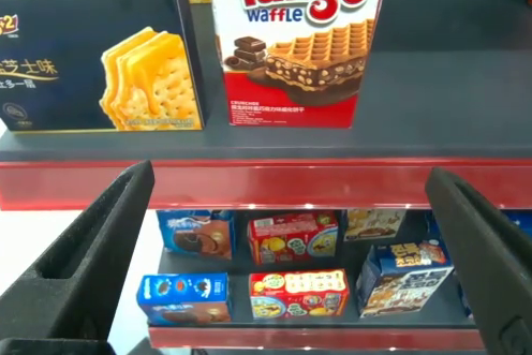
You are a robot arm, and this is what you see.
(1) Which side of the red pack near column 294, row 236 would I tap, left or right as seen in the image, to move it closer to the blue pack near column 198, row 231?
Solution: right
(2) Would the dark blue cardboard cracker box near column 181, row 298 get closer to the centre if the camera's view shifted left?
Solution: yes
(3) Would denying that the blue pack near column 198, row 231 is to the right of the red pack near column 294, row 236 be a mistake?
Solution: no
